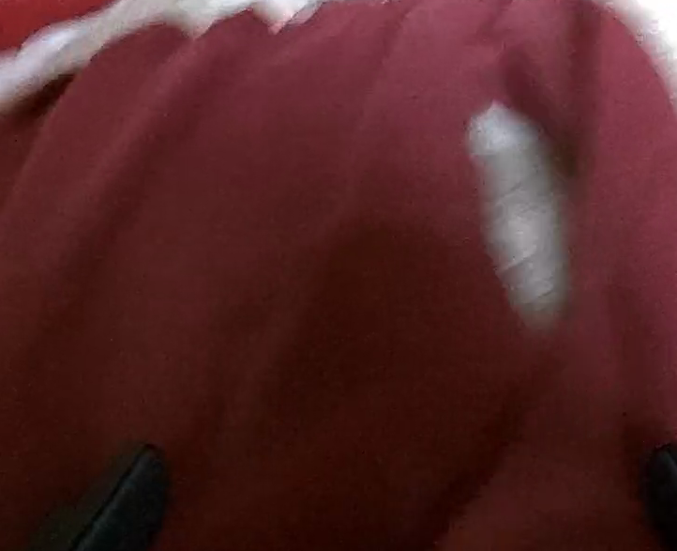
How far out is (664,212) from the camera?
0.120m

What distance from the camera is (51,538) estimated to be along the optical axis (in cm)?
7.0

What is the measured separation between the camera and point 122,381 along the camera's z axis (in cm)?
11.6

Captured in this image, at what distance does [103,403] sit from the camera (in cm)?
11.3

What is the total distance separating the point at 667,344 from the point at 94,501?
0.109 metres

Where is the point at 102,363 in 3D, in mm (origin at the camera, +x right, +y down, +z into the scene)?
(-53, 19, 120)

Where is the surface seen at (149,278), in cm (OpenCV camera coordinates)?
(-4.6, 0.1, 13.5)

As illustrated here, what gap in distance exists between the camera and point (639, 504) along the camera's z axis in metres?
0.082

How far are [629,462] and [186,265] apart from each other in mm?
107

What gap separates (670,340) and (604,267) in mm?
24

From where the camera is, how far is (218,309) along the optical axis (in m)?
0.126

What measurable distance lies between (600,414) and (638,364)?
1.5 cm

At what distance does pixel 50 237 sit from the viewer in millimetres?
144

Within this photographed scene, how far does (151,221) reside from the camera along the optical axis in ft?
0.493

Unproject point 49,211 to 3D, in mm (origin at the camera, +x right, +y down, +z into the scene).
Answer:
(-85, -18, 153)

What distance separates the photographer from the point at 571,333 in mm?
111
